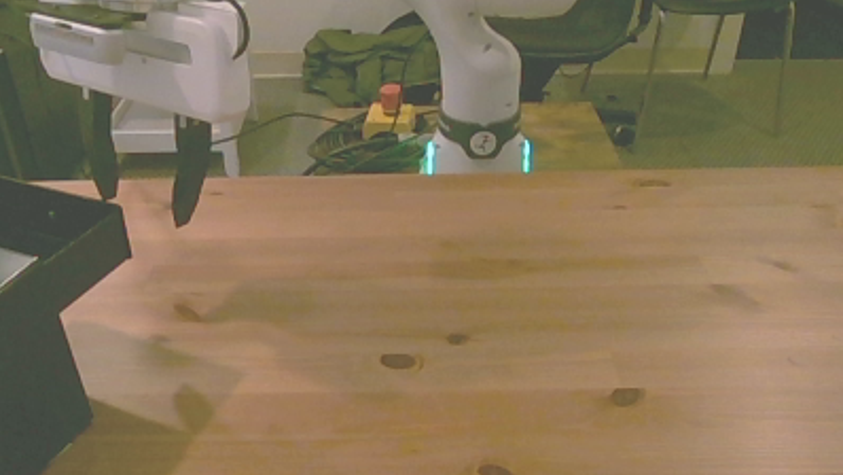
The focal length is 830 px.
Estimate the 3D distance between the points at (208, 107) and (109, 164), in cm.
15.1
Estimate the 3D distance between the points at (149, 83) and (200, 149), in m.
0.06
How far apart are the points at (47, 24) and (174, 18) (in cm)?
13.8
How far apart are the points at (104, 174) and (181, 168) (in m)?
0.10
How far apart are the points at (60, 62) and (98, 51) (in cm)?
4.7
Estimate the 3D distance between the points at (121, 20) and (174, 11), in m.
0.04
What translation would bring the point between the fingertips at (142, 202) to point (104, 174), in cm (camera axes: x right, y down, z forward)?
-3.5, -2.4, 0.9
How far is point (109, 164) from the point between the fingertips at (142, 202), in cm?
4.6
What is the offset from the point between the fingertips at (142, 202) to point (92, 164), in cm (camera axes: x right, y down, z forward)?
-4.4, -3.2, 0.3
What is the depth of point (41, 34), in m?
0.67
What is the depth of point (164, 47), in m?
0.61
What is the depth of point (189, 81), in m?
0.60
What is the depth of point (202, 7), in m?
0.59
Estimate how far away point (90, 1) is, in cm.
63.0
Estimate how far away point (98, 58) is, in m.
0.65
